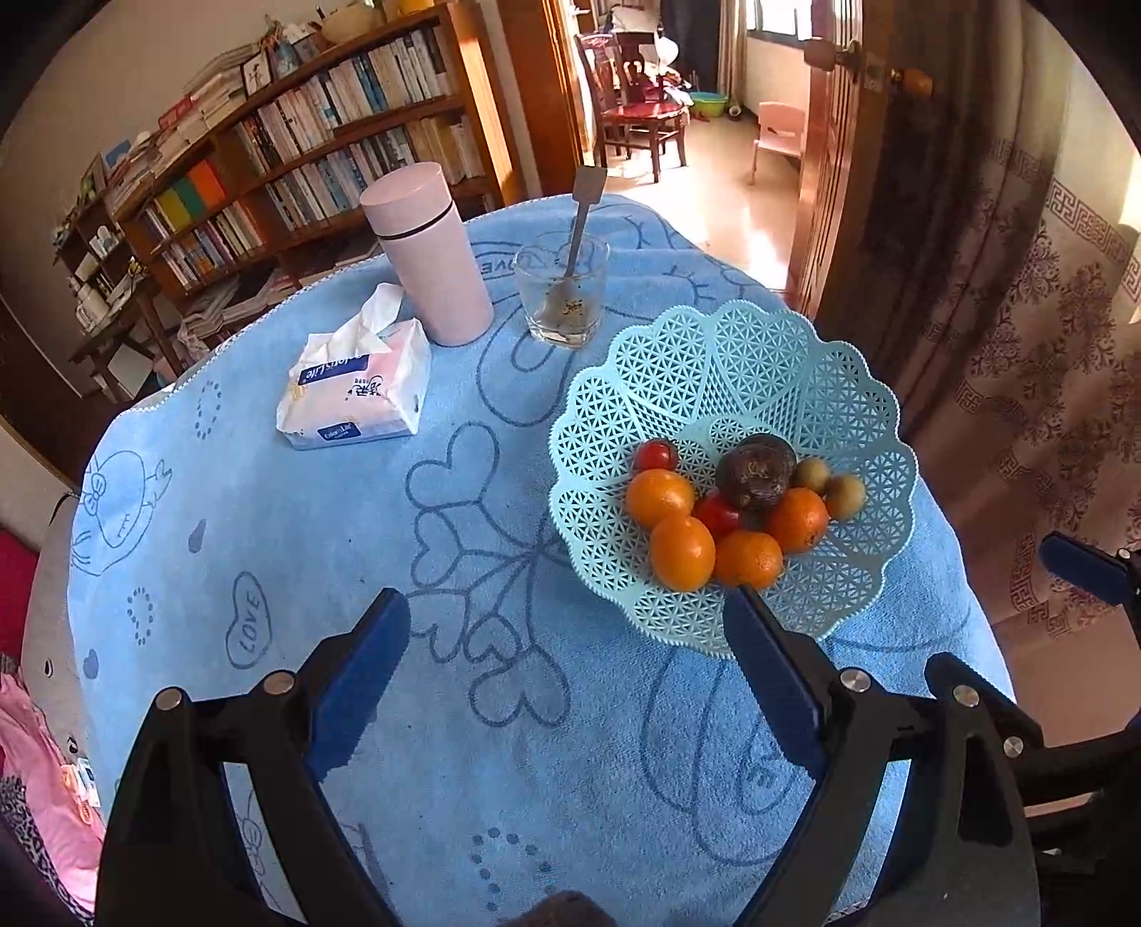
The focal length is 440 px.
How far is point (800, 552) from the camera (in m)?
0.230
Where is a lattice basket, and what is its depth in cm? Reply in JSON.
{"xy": [699, 381], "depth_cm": 28.4}
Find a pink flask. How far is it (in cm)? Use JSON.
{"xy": [410, 207], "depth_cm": 24.2}
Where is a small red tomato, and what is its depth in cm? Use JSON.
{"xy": [655, 455], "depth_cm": 26.2}
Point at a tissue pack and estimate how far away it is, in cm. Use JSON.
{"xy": [362, 397], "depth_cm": 29.3}
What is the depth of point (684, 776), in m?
0.191
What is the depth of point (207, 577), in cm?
28.6
